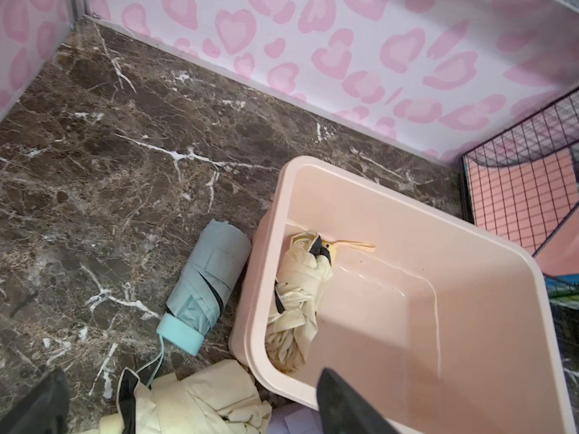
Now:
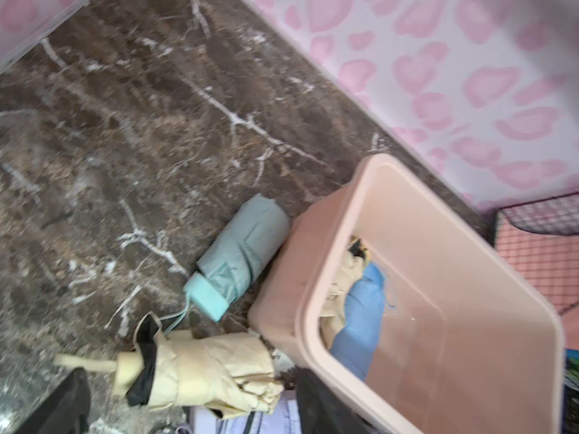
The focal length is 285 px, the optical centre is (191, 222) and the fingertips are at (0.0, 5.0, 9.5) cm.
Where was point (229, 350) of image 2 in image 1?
[208, 384]
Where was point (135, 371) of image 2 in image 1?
[117, 433]
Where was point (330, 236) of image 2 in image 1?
[264, 251]
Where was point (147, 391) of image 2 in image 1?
out of view
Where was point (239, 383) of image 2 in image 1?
[224, 415]
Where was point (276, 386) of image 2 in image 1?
[263, 407]
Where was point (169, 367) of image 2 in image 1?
[150, 419]
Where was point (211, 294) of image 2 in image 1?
[183, 331]
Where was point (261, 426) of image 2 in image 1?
out of view
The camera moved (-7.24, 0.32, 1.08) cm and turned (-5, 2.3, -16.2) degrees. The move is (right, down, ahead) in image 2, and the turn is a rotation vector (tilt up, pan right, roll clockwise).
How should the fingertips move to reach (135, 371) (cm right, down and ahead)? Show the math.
In image 1: (117, 433)
Lens distortion: small
Corrected for the turn = (117, 433) rotated by (5, -2.3, 16.2) degrees = (59, 371)
Shift in x = 59 - 135 = -76 px
Pixels from centre = 59 - 191 = -132 px
Depth = (focal length × move right - pixels from centre × move ahead) / shift = (285 × (-7.24) - (-132) × 1.08) / (-76) = (-2063.4 - (-142.56)) / (-76) = -1920.84 / (-76) = 25.3 cm
Right of the camera ≈ -5.0 cm
Down from the camera ≈ 12.5 cm
From the fingertips = (right, down, depth) - fingertips = (-5.0, 12.5, 25.3) - (0.0, 5.0, 9.5) = (-5.0, 7.5, 15.8) cm
Between the fingers? no
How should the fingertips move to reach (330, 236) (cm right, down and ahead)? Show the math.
In image 1: (264, 251)
Lens distortion: small
Corrected for the turn = (264, 251) rotated by (5, -2.3, 16.2) degrees = (244, 243)
Shift in x = 244 - 330 = -86 px
Pixels from centre = 244 - 191 = 53 px
Depth = (focal length × move right - pixels from centre × move ahead) / shift = (285 × (-7.24) - 53 × 1.08) / (-86) = (-2063.4 - 57.24) / (-86) = -2120.64 / (-86) = 24.7 cm
Right of the camera = (x - centre x) × depth / focal length = (330 - 191) × 24.7 / 285 = 12.0 cm
Down from the camera = (y - centre y) × depth / focal length = (236 - 222) × 24.7 / 285 = 1.2 cm
From the fingertips = (right, down, depth) - fingertips = (12.0, 1.2, 24.7) - (0.0, 5.0, 9.5) = (12.0, -3.8, 15.2) cm
Between the fingers? no
